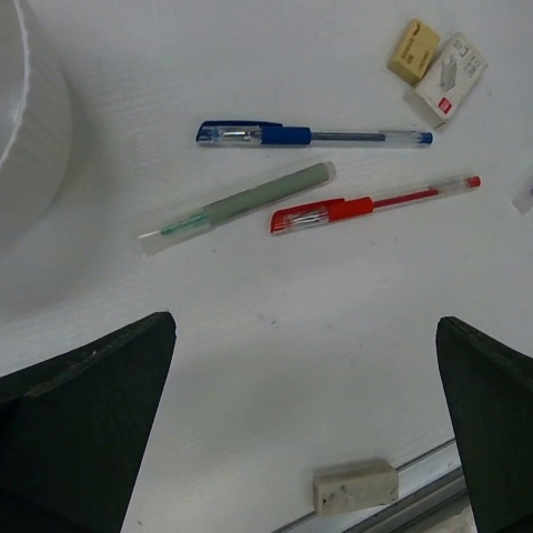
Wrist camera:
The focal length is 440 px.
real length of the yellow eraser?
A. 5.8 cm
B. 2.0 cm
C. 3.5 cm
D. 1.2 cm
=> C
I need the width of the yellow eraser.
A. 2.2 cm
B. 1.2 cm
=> A
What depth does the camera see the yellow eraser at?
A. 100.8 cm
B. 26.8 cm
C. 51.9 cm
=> B
